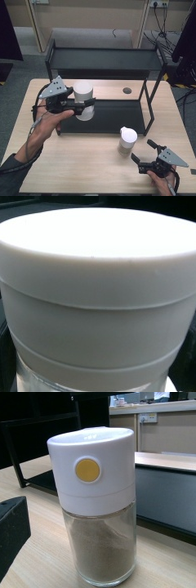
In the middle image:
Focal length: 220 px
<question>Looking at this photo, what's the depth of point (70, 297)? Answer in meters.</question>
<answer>Approximately 0.049 meters.</answer>
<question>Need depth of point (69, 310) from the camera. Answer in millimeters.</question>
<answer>Approximately 51 millimeters.</answer>
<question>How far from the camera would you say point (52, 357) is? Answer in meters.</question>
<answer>Approximately 0.060 meters.</answer>
